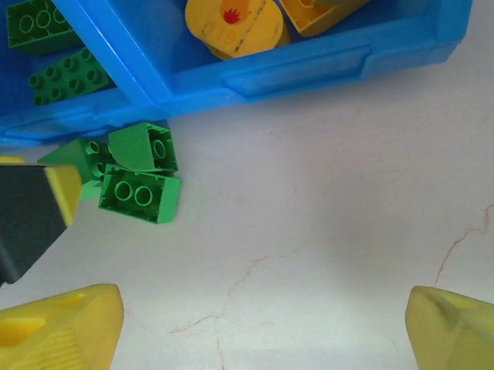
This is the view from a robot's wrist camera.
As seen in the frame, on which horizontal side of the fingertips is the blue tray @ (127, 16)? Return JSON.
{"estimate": "left"}
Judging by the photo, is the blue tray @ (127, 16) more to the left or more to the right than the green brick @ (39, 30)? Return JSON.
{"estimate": "right"}
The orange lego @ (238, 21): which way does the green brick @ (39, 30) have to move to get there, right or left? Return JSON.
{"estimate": "right"}
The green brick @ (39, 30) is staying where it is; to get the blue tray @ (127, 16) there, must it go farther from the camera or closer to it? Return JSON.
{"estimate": "farther"}
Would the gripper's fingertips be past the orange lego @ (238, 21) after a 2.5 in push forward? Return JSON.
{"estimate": false}
